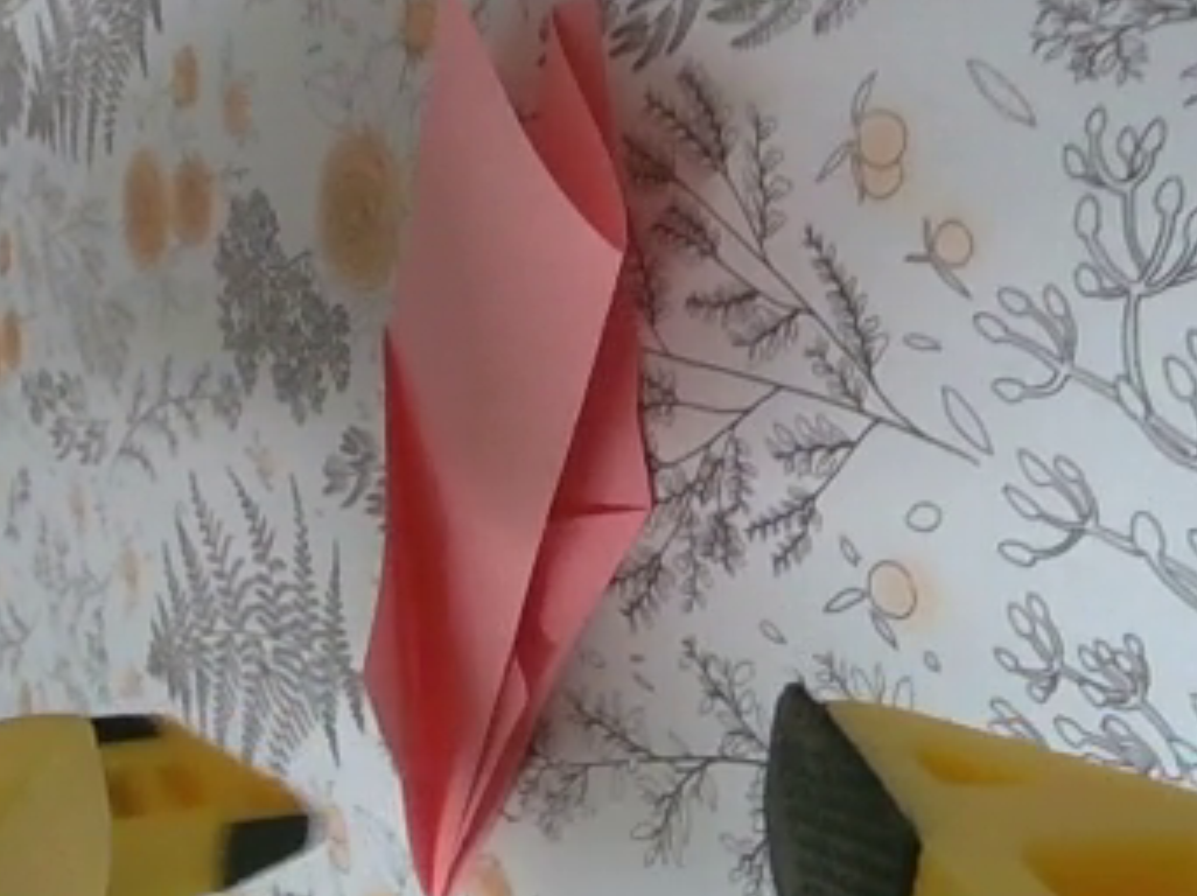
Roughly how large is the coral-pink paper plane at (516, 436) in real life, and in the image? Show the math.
Actual size ≈ 17.4 cm
Opposite edges: (492, 823), (543, 24)
Apparent size = √((543 - 492)² + (823 - 24)²) = 801 px
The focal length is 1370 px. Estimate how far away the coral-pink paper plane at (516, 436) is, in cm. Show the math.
Distance = focal length × actual size / apparent size = 1370 × 17.4 / 801 = 29.8 cm
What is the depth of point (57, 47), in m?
0.545
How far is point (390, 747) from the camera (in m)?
0.317
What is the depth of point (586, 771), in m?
0.276
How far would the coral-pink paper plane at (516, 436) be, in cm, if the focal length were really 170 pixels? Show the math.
Distance = focal length × actual size / apparent size = 170 × 17.4 / 801 = 3.7 cm
